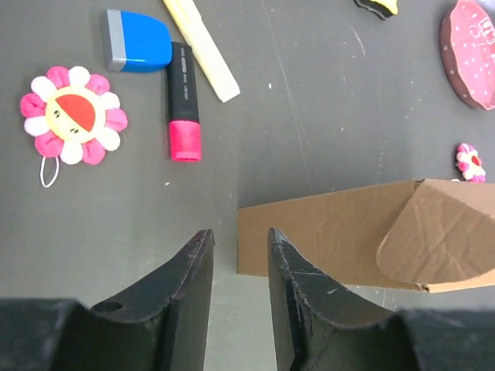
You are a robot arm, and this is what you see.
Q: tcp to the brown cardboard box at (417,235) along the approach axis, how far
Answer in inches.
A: Around 1.0 in forward.
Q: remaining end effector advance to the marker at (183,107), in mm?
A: The marker at (183,107) is 171 mm ahead.
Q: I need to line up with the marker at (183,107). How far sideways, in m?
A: That's 0.048 m to the left.
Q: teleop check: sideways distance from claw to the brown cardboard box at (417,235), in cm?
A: From here, 9.4 cm to the right.
